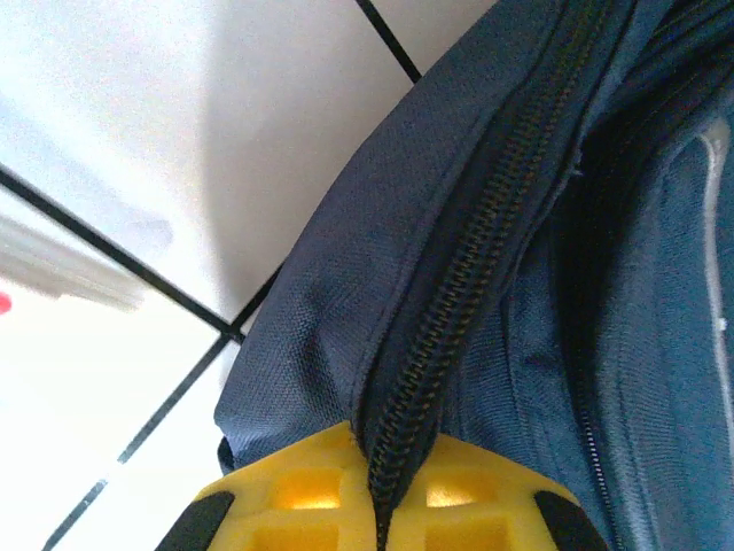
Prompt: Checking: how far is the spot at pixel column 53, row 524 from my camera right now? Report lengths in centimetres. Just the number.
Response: 13.2

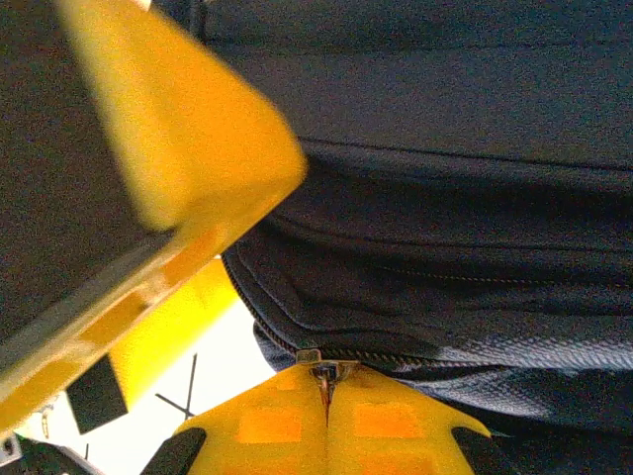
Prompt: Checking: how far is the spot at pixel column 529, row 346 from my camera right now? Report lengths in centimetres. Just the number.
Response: 8.0

